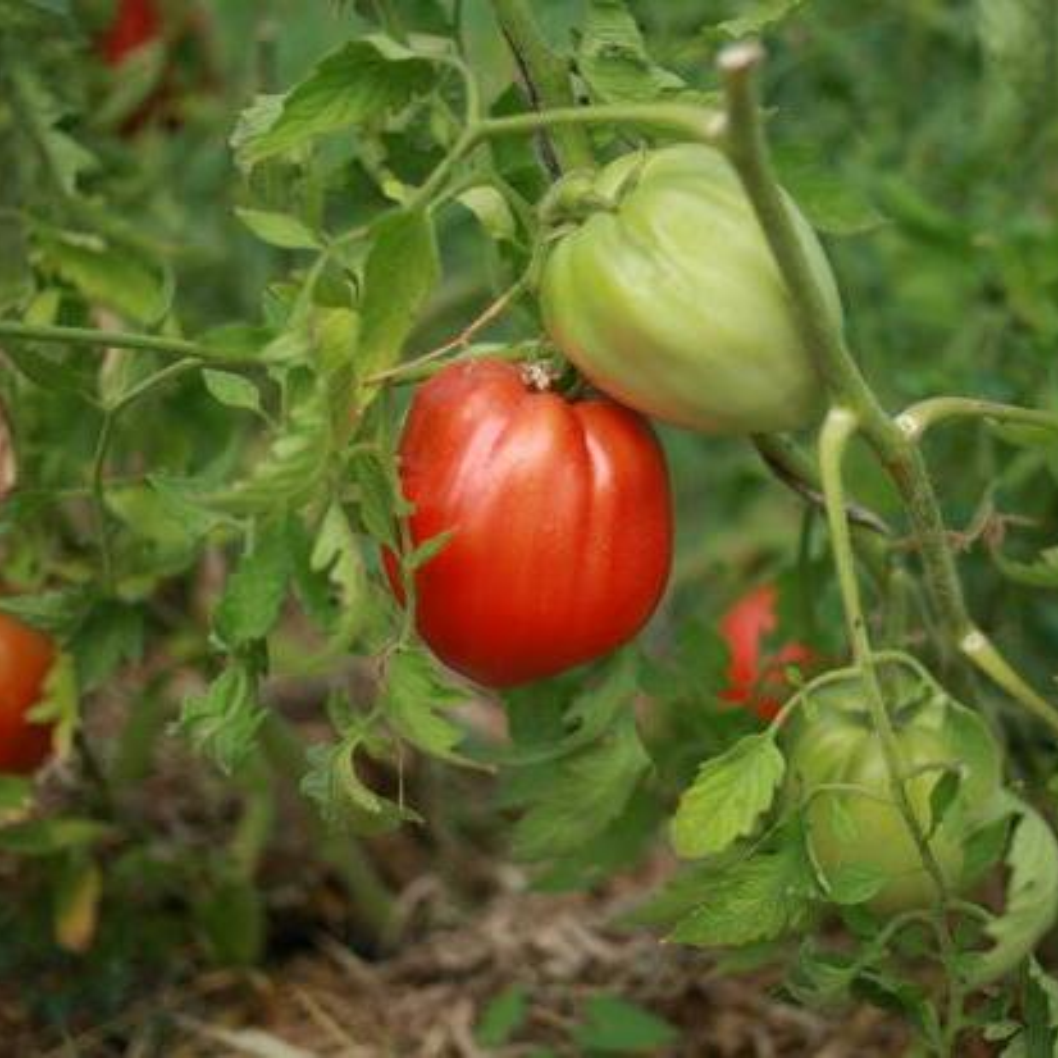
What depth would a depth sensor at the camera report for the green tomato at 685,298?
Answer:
I'd say 31.4 inches.
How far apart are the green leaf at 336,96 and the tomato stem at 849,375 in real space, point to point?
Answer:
roughly 5.9 inches
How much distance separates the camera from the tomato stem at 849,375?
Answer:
Looks like 32.1 inches.
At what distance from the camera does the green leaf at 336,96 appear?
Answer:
That's 31.7 inches.
